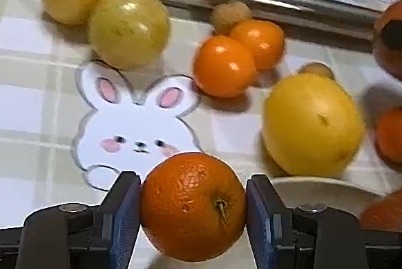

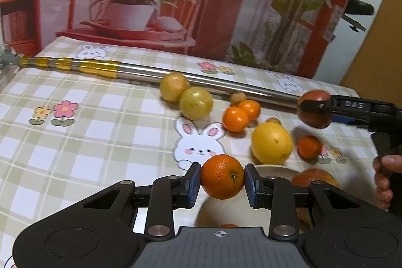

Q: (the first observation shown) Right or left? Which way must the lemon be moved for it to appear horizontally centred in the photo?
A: left
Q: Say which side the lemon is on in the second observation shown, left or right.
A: right
